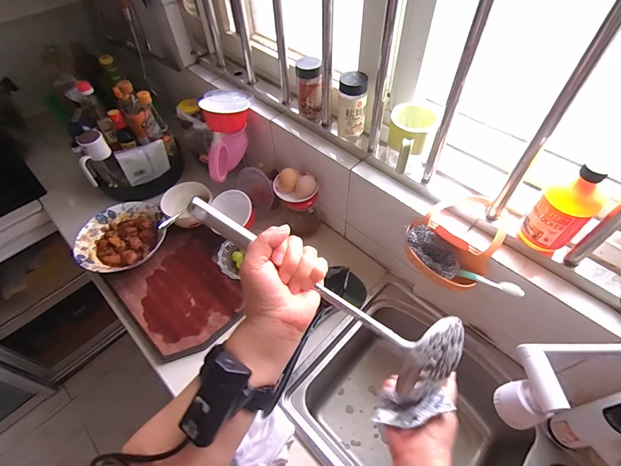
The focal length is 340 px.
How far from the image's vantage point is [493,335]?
68.0 centimetres

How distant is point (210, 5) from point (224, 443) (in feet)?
2.924

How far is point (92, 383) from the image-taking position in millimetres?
1423

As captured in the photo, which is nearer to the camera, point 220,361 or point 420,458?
point 220,361

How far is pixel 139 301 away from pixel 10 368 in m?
0.892

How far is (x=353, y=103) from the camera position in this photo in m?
0.640

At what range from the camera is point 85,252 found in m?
0.798

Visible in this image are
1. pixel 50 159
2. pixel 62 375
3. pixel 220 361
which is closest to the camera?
pixel 220 361

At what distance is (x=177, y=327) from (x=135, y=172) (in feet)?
1.427

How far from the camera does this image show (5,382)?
1.246 metres

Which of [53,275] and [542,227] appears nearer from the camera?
[542,227]

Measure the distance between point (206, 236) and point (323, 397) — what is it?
0.488 meters

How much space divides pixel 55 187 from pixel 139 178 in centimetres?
27.1

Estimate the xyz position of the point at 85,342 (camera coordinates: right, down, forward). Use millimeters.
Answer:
(-939, 454, 1453)

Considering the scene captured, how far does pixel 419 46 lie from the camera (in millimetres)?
553

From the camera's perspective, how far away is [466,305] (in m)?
0.702

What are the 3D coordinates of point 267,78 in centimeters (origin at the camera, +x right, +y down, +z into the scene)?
(-11.2, -41.0, 88.5)

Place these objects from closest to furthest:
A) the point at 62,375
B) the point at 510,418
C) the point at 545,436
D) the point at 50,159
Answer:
1. the point at 510,418
2. the point at 545,436
3. the point at 50,159
4. the point at 62,375

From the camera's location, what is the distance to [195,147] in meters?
0.977

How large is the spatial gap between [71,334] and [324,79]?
143.3 cm

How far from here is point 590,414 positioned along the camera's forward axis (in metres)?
0.530

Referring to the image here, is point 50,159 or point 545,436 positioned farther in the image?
point 50,159

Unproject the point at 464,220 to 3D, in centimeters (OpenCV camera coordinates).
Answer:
(27.4, -2.2, 59.1)
